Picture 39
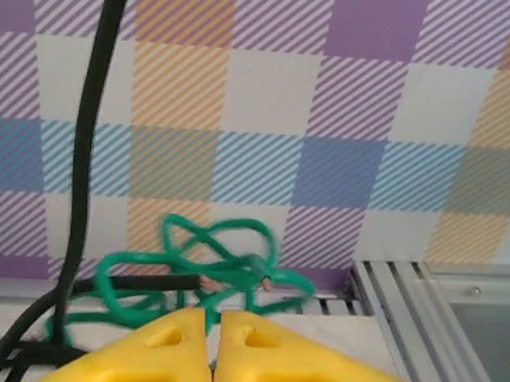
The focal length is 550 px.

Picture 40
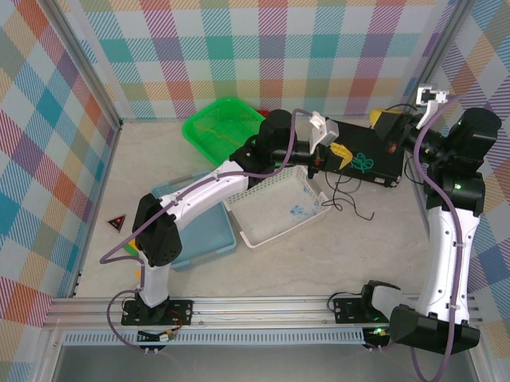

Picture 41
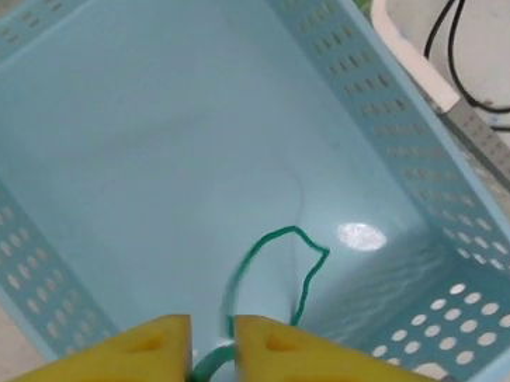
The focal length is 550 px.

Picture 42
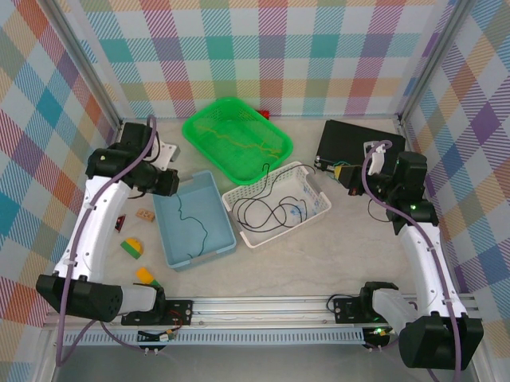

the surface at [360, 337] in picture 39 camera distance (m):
0.580
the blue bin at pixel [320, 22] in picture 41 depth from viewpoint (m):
0.284
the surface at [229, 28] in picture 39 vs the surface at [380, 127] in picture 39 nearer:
surface at [229, 28] in picture 39
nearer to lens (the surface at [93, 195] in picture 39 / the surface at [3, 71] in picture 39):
surface at [3, 71] in picture 39
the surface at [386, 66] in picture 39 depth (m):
0.531
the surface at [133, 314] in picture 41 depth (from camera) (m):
0.333
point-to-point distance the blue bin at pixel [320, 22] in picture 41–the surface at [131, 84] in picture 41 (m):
0.115
